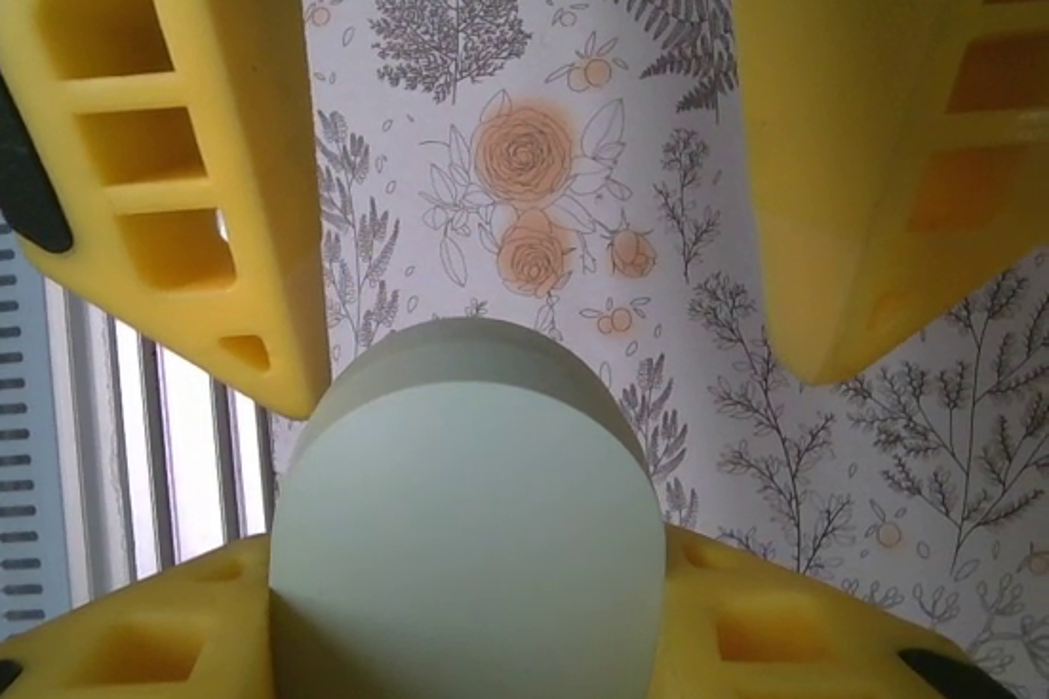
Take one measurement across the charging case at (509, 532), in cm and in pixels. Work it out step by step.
Actual size ≈ 3.7 cm
Opposite edges: (273, 532), (663, 532)
Size in pixels = 663 - 273 = 390 px
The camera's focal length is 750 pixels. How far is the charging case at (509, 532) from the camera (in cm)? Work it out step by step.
Depth = focal length × actual size / size in pixels = 750 × 3.7 / 390 = 7.1 cm
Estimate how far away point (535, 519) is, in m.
0.069
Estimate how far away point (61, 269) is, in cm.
7.7
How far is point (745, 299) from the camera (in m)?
0.288
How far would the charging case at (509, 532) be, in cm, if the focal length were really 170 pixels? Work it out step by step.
Depth = focal length × actual size / size in pixels = 170 × 3.7 / 390 = 1.6 cm
